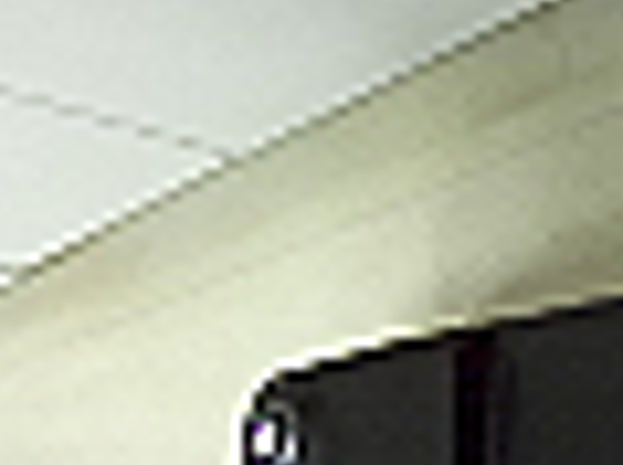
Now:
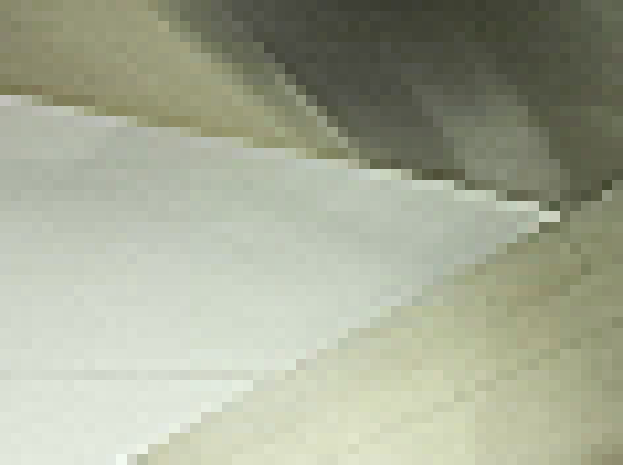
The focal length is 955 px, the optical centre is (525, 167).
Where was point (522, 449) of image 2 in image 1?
[481, 237]
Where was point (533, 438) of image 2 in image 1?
[493, 228]
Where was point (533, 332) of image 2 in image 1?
[506, 128]
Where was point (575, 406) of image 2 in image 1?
[540, 198]
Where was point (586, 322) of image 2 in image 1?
[561, 117]
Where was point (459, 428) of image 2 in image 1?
[420, 218]
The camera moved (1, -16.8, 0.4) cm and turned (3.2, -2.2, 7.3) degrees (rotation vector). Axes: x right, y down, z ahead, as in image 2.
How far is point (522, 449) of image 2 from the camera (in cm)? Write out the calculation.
Same point in image 1: (481, 237)
Lens distortion: small
Without the rotation = (481, 237) rotated by (-3.2, 2.2, -7.3) degrees = (530, 293)
Disparity in y = 293 - 449 = -156 px
Pixels from centre = 293 - 167 = 126 px
Depth = (focal length * move down - pixels from centre * move ahead) / disparity = (955 * (-16.8) - 126 * 0.4) / (-156) = (-16044 - 50.4) / (-156) = -16094.4 / (-156) = 103.2 cm
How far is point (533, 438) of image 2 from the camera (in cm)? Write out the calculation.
Same point in image 1: (493, 228)
Lens distortion: small
Without the rotation = (493, 228) rotated by (-3.2, 2.2, -7.3) degrees = (541, 283)
Disparity in y = 283 - 438 = -155 px
Pixels from centre = 283 - 167 = 116 px
Depth = (focal length * move down - pixels from centre * move ahead) / disparity = (955 * (-16.8) - 116 * 0.4) / (-155) = (-16044 - 46.4) / (-155) = -16090.4 / (-155) = 103.8 cm
